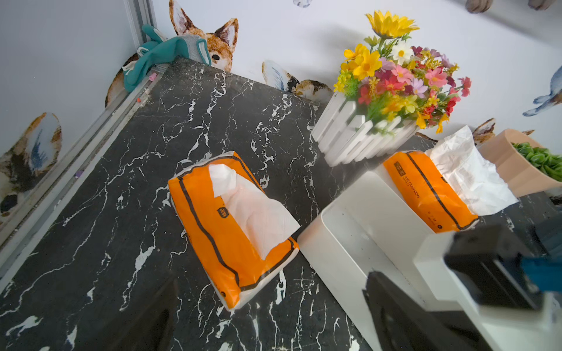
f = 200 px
Q: Tap the tissue pack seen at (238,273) on its left side, camera view. Does the tissue pack end up closer or farther, relative to the white picket-fence flower planter?
A: closer
Q: Which of the tissue pack or the white picket-fence flower planter would come nearer the other if slid leftward in the camera's view?
A: the white picket-fence flower planter
